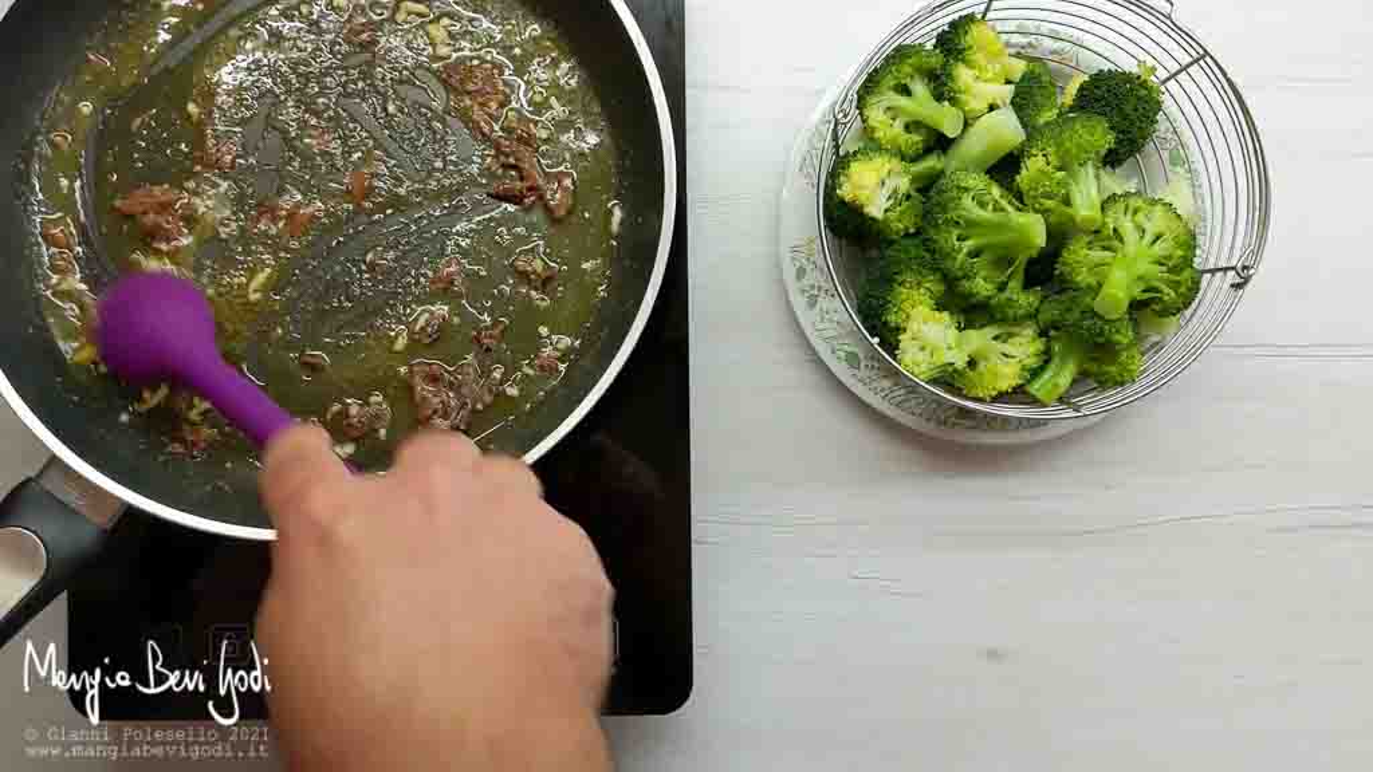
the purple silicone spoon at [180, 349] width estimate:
0.046m.
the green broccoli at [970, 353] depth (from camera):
0.643m.
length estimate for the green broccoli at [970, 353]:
0.067m.
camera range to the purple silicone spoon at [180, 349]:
0.629m.
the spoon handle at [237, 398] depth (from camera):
0.612m.
